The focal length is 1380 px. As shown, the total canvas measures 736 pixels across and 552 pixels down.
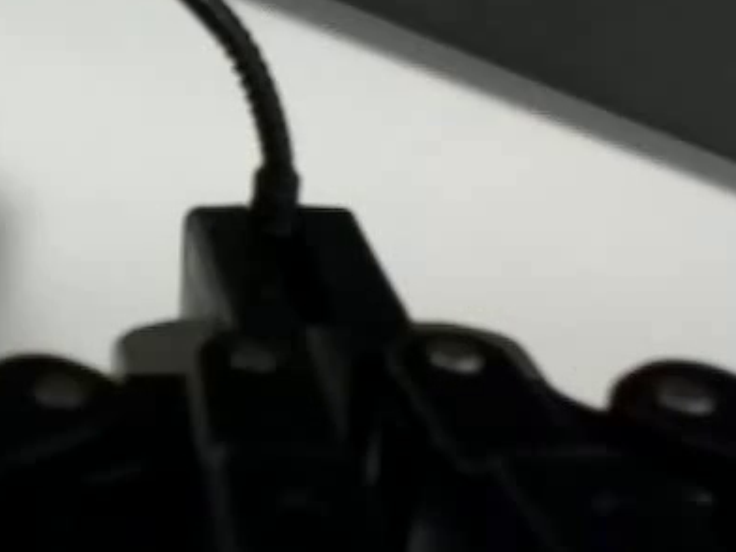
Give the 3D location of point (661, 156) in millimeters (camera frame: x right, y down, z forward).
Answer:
(55, -24, 289)

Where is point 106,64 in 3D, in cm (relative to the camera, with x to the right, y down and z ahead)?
(-4.3, -3.5, 22.7)

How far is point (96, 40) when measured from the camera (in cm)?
22.4

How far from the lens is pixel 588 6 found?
247mm

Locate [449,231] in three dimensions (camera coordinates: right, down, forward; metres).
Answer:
(0.015, -0.009, 0.276)

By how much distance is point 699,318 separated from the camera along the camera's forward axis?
0.318 metres

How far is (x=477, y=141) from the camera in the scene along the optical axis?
0.879 feet

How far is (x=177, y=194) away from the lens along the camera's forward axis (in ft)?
0.807

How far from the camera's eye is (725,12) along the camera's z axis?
26.0 centimetres

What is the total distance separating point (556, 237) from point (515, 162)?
0.022 meters

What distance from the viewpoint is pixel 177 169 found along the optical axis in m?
0.243

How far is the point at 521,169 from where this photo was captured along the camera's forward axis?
27.6cm

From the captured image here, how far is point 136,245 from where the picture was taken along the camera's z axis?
24.8 centimetres
